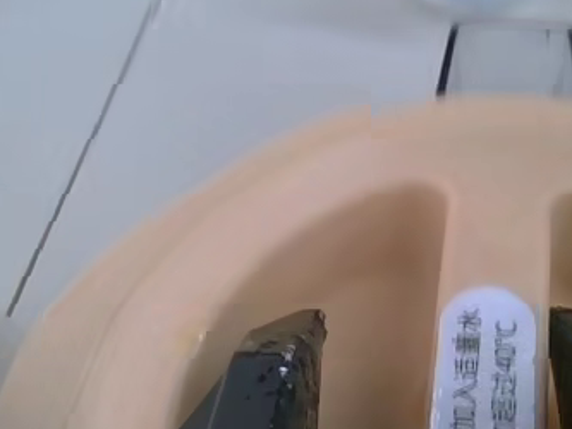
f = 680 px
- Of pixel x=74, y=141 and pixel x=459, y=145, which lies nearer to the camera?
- The nearer one is pixel x=459, y=145.
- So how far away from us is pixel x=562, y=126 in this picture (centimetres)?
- About 11.9 centimeters from the camera.
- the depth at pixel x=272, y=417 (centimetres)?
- Roughly 7.0 centimeters from the viewpoint.
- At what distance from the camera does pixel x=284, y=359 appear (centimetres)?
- Looks like 8.2 centimeters.
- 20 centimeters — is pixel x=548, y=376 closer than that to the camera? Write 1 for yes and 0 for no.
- 1
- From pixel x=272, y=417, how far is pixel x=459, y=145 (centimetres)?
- It's about 6.7 centimeters.
